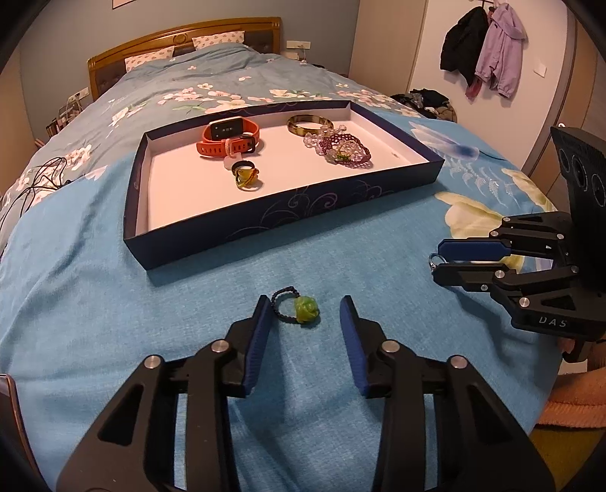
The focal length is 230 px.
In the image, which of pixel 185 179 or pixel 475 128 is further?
pixel 475 128

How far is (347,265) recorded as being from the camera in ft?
0.50

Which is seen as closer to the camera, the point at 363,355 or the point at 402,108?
the point at 363,355

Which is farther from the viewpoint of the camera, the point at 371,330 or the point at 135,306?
the point at 135,306

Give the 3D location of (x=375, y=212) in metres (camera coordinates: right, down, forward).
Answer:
(0.058, -0.026, 0.187)

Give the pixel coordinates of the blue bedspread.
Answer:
[94,303]

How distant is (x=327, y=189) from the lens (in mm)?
160

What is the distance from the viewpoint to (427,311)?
0.13m

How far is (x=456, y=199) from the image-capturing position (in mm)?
219

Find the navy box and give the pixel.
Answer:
[283,211]

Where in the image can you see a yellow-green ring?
[247,178]

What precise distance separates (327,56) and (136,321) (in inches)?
107.37

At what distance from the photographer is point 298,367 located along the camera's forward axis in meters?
0.11

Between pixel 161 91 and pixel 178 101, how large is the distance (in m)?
0.27

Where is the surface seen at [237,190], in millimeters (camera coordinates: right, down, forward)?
(-58, -45, 188)

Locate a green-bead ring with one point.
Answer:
[299, 310]

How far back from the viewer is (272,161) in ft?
0.73

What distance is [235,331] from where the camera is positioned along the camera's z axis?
0.09 metres

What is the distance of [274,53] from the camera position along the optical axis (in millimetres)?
1592

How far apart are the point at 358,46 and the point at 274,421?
281.4 cm

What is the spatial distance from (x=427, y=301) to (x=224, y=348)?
12.7 cm
